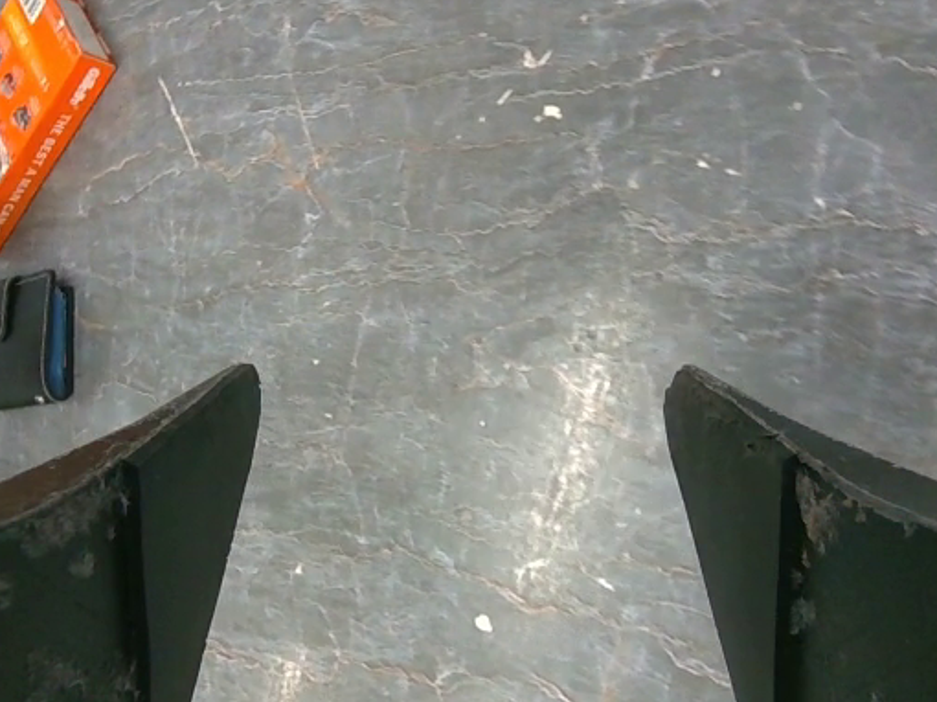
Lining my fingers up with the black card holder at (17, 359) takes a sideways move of 27.5 cm to the left.
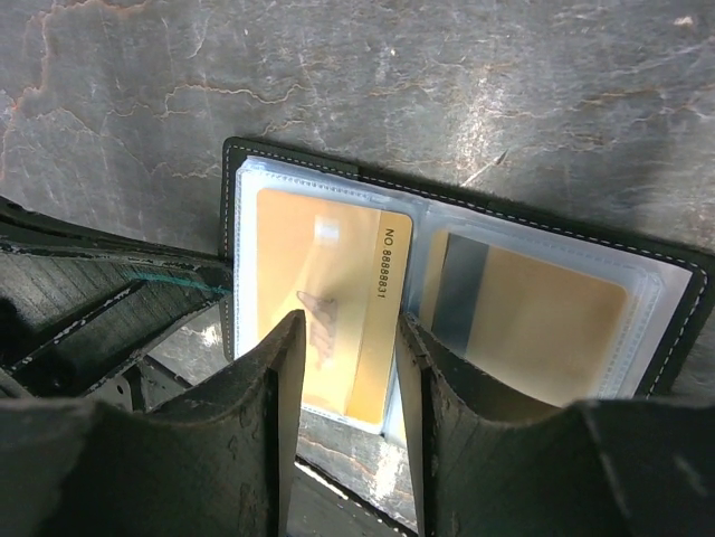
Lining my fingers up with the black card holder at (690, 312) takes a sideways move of 8.6 cm to the right.
